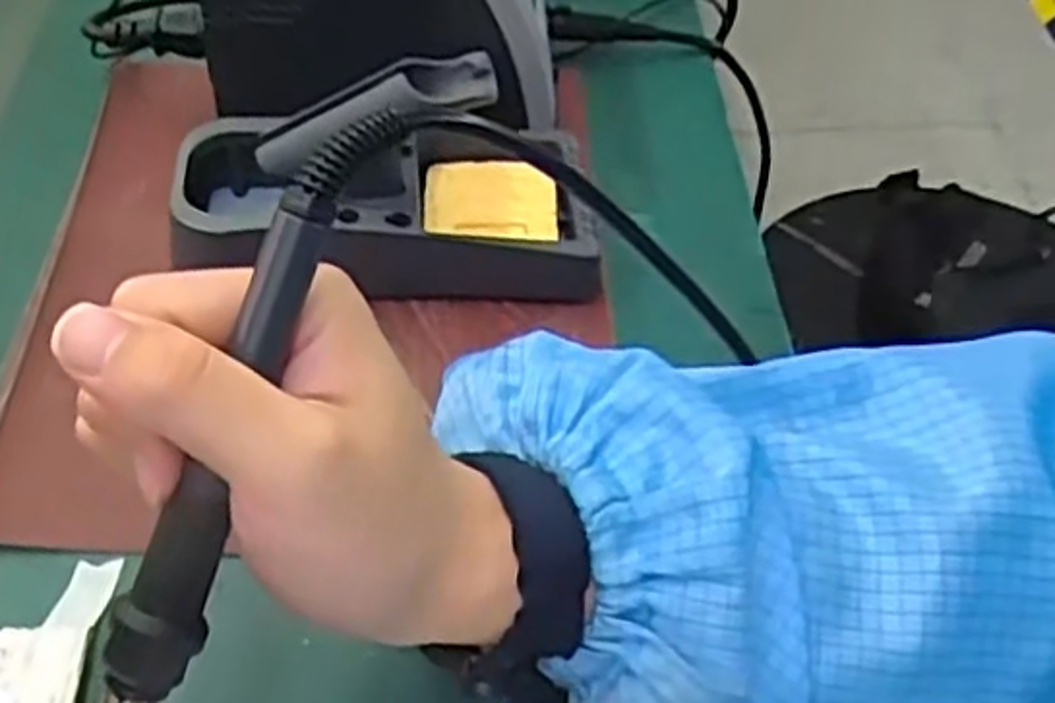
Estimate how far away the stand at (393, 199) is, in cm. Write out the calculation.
Edges: (170, 196), (596, 233)
Real size ~ 17.0 cm
Apparent size = sqrt((596 - 170)**2 + (233 - 196)**2) = 428 px
Focal length ~ 1140 px
Distance from the camera = focal length * real size / apparent size = 1140 * 17.0 / 428 = 45.3 cm
